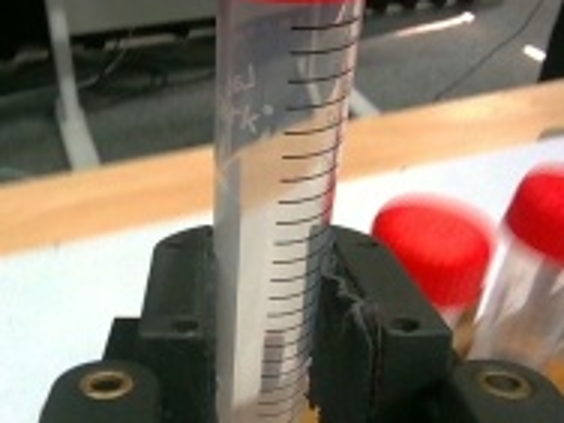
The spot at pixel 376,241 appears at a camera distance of 109 millimetres.
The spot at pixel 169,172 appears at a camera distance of 411 millimetres.
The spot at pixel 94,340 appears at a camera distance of 264 millimetres.
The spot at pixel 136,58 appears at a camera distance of 2045 millimetres.
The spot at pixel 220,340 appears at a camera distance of 90 millimetres.
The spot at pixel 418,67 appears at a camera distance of 2072 millimetres.
